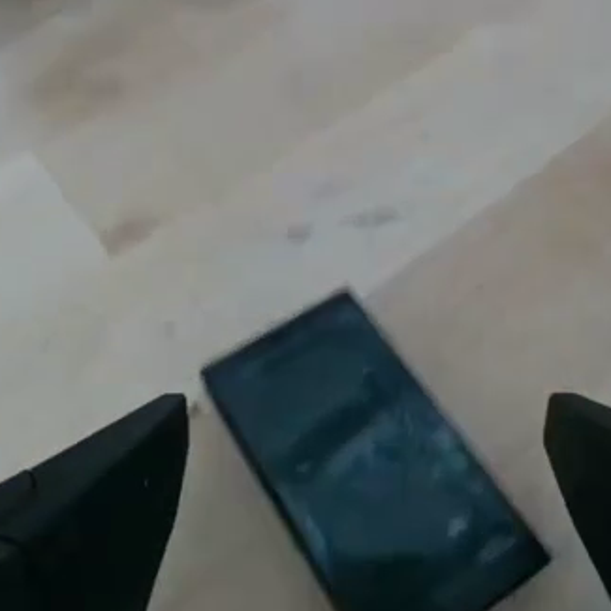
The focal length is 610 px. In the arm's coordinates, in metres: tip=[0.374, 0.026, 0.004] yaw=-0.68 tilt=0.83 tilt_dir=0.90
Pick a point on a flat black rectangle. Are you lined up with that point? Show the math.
Flat black rectangle: pixel (369, 459)
Going straight down, the gripper lands at: (363, 413)
Gap right in the picture ≈ 0.001 m
Gap up in the picture ≈ -0.009 m
Picture right, in the arm's axes = (cos(yaw), sin(yaw)) = (cos(-0.68), sin(-0.68)) = (0.778, -0.629)
Picture up, in the arm's axes = (-sin(yaw), cos(yaw)) = (0.629, 0.778)
Move = gap right × picture right + gap up × picture up = 0.001 × (0.778, -0.629) + (-0.009) × (0.629, 0.778) = (-0.005, -0.008) m
Goal = tip + move = (0.374, 0.026) + (-0.005, -0.008) = (0.369, 0.018) m
Length of the move = √((-0.005)² + (-0.008)²) = 0.009 m
Lined up (within 0.02 m)? 0.009 < 0.02, so yes
